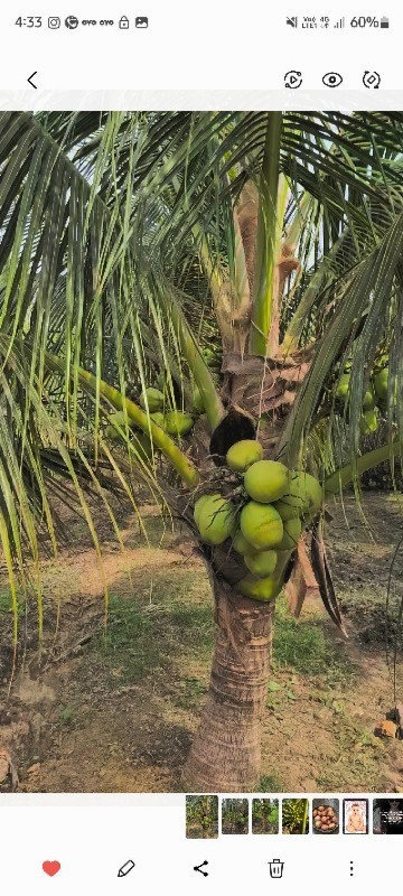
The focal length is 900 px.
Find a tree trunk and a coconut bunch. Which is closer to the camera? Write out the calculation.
Tree trunk: at (232, 698), depth: about 447.6 cm
Coconut bunch: at (260, 516), depth: about 357.7 cm
Depths: 357.7 < 447.6
Closer: coconut bunch
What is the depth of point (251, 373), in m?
4.23
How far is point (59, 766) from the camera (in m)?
5.08
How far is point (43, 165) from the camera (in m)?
3.25
